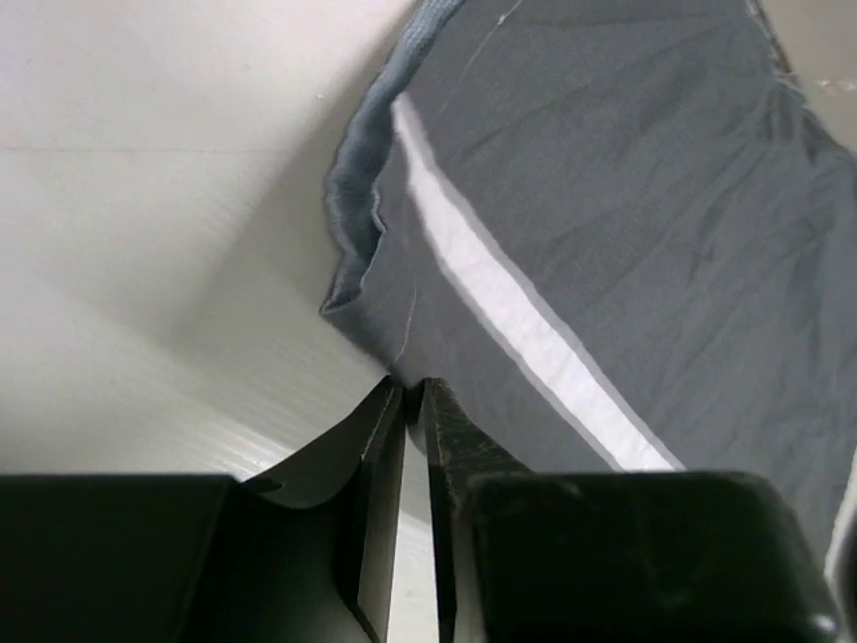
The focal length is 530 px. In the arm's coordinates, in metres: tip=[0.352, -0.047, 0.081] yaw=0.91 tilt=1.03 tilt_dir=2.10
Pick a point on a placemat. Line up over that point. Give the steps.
Placemat: pixel (603, 201)
Spot straight below the gripper: (323, 374)
Offset right in the image ~ 0.159 m
Offset up in the image ~ 0.091 m
Image right, in the arm's axes = (cos(yaw), sin(yaw)) = (cos(0.91), sin(0.91)) = (0.614, 0.790)
Image up, in the arm's axes = (-sin(yaw), cos(yaw)) = (-0.790, 0.614)
Move = offset right * image right + offset up * image up = 0.159 * (0.614, 0.790) + 0.091 * (-0.790, 0.614) = (0.026, 0.181) m
Target = tip + move = (0.352, -0.047) + (0.026, 0.181) = (0.378, 0.134) m
Distance to move = sqrt(0.026**2 + 0.181**2) = 0.183 m
Lined up before the move (within 0.02 m)? 0.183 >= 0.02, so no
